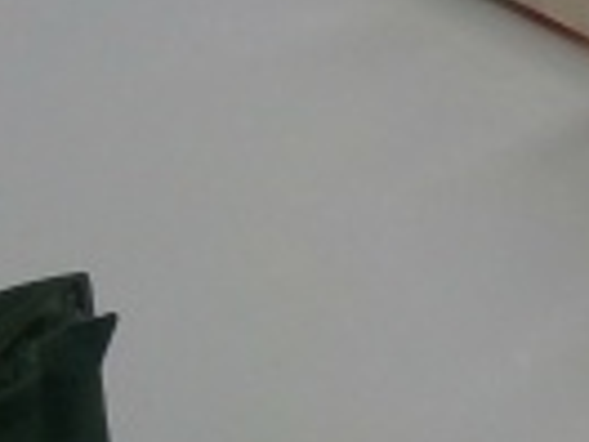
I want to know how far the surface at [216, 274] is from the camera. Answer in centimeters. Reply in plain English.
The z-distance from the camera to the surface at [216, 274] is 24.8cm.
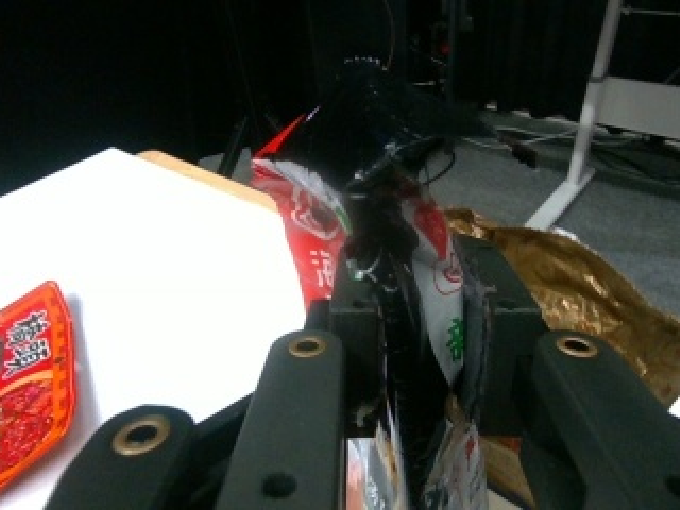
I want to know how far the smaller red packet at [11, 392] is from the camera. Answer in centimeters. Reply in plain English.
The z-distance from the camera to the smaller red packet at [11, 392] is 35.5cm.
